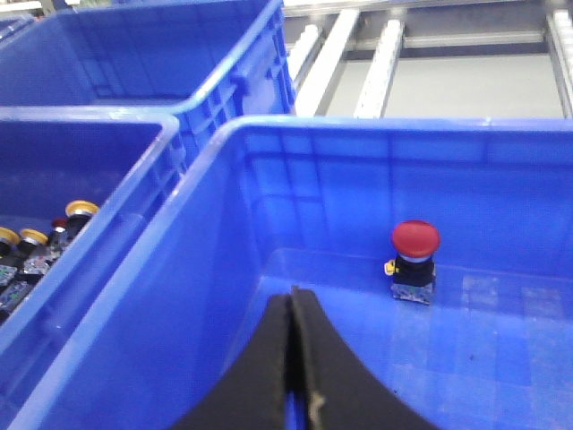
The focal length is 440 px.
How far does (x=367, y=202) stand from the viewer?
380mm

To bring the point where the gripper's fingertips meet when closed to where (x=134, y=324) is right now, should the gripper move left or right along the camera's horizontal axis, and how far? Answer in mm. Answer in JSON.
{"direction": "left", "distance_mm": 92}

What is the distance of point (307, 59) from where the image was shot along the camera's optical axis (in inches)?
31.69

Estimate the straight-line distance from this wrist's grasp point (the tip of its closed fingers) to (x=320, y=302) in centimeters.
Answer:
29.3

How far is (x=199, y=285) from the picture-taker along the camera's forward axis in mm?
327

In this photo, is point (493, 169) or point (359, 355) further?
point (359, 355)

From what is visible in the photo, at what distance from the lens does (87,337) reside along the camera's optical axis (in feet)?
0.760

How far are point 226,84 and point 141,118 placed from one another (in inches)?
4.00

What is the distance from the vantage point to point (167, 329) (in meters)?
0.293

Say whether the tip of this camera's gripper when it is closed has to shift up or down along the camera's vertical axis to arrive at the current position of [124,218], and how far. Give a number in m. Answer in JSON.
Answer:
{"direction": "up", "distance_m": 0.023}

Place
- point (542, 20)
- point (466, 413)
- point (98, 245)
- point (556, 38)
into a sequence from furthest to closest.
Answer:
1. point (542, 20)
2. point (556, 38)
3. point (466, 413)
4. point (98, 245)

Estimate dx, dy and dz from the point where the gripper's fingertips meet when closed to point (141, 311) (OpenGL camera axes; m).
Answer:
(-0.090, -0.032, -0.149)

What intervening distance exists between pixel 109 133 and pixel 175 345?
22.4 cm

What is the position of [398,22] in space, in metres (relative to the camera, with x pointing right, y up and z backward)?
(0.205, 0.344, -0.832)

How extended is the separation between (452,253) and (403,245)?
71 millimetres

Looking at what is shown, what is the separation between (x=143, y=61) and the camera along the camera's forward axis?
71.8 cm

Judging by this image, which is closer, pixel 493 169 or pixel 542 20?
pixel 493 169

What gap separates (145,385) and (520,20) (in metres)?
0.837

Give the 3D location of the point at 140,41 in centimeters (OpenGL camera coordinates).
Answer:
(-23.6, 25.8, -69.5)

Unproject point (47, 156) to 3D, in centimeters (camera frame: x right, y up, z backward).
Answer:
(-26.7, 5.5, -48.9)

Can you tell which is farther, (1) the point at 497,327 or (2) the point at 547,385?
(1) the point at 497,327

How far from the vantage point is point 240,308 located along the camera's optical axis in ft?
1.301

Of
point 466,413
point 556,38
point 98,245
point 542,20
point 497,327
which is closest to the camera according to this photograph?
point 98,245

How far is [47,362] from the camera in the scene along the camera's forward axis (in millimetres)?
246

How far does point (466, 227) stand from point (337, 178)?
114mm

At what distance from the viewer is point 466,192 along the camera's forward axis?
341 mm

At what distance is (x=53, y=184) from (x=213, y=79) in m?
0.245
